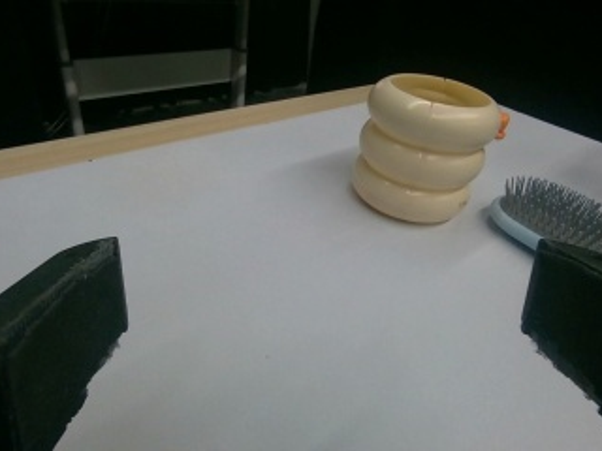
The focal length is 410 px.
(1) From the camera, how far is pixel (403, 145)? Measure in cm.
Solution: 30.9
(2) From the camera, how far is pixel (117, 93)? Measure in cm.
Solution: 156.0
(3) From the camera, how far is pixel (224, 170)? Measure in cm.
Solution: 37.6
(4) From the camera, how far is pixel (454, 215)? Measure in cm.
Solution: 34.6
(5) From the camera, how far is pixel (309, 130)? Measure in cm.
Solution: 47.7
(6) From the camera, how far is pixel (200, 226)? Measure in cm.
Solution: 30.2
